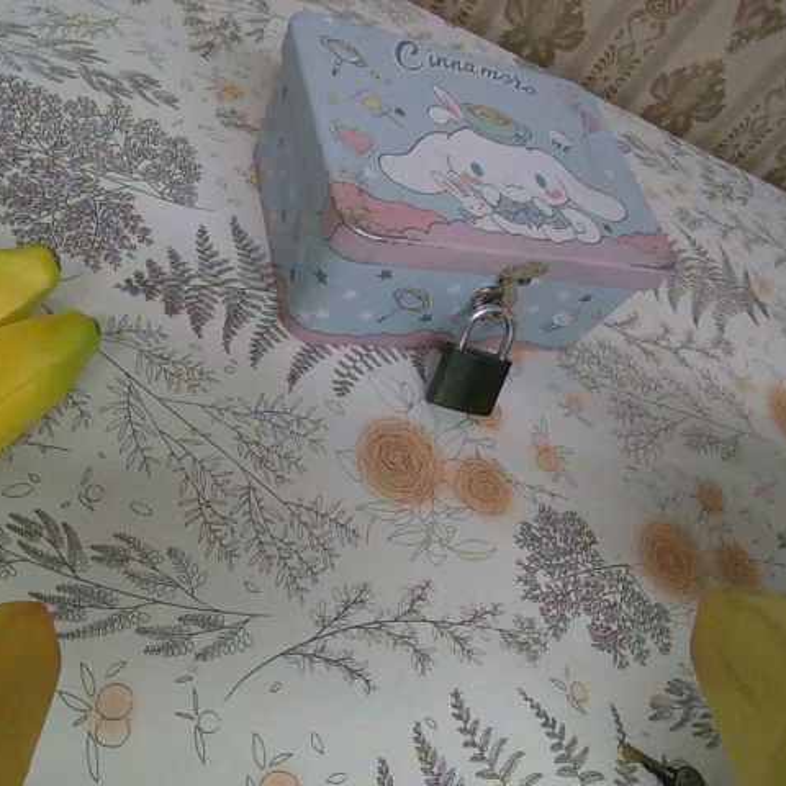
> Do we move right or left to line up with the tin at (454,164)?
Right.
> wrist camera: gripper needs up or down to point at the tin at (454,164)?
Up.
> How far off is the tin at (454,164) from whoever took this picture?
26.7 centimeters.
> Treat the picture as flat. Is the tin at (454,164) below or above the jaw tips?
Above.
